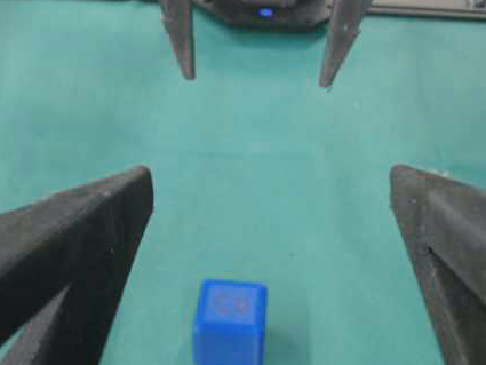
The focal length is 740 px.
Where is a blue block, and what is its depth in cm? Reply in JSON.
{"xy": [231, 308], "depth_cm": 41.0}
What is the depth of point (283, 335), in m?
0.455
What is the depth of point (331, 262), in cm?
50.6
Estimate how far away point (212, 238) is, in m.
0.512
